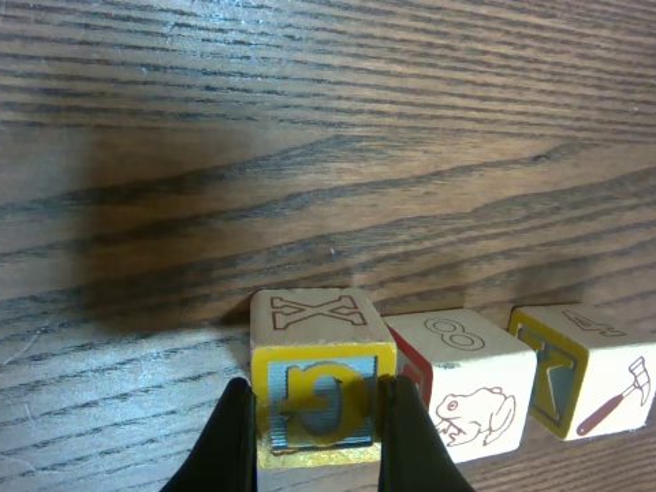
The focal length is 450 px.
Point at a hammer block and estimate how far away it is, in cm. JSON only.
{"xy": [597, 390], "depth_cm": 12.2}
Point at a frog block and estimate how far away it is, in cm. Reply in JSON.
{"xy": [463, 390], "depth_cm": 10.6}
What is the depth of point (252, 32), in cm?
9.8
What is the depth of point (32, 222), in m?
0.10
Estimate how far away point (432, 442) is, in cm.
6.9
